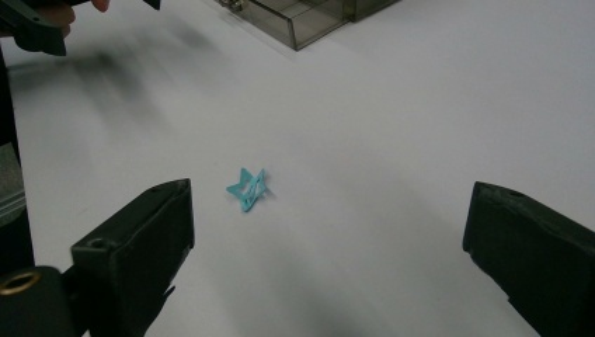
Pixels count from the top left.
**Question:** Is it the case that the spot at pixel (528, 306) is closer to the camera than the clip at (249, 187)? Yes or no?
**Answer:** Yes

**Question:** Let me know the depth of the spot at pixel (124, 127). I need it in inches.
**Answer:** 10 inches

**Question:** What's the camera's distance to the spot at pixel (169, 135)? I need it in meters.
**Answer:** 0.24 meters

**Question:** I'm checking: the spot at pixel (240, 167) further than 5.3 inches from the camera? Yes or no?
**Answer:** Yes

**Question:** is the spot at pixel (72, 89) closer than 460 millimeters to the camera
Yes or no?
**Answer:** Yes

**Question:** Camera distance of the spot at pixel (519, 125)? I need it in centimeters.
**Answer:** 20 centimeters

